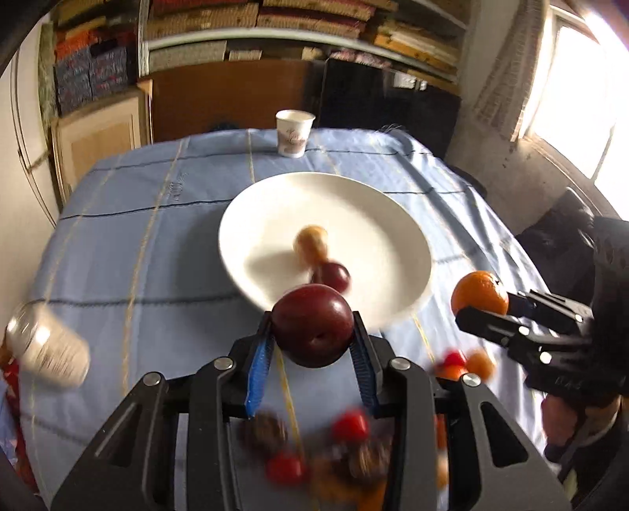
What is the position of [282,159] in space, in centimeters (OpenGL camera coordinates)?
(-5.7, 19.7, -44.6)

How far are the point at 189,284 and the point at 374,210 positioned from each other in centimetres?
27.2

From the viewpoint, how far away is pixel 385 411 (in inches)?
2.52

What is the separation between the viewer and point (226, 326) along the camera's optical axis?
21.9cm

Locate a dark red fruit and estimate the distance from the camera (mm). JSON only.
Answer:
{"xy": [332, 275], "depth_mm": 225}

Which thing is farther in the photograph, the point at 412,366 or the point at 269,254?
the point at 269,254

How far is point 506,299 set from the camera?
12.8 centimetres

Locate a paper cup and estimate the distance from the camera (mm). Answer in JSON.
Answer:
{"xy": [295, 132], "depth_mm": 410}

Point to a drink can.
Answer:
(47,346)

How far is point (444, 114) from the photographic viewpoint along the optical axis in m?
1.194

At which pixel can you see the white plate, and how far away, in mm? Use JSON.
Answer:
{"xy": [354, 204], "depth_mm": 357}

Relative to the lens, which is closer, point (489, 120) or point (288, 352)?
point (288, 352)

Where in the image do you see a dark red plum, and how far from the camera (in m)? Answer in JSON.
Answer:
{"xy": [313, 324], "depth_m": 0.096}

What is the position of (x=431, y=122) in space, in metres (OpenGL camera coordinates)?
(0.772, 0.873, -1.228)

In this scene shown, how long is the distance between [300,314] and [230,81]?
1248 millimetres

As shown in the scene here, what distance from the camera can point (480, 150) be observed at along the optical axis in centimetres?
120.7

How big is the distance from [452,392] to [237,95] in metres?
1.300

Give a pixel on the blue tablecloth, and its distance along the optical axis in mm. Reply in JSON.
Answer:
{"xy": [138, 204], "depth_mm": 309}

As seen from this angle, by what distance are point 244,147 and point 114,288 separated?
14.75 inches

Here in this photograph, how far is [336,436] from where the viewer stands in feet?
0.504

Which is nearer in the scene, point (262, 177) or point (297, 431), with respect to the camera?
point (297, 431)

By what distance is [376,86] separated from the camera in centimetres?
101.0

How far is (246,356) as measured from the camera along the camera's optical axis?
0.086 m
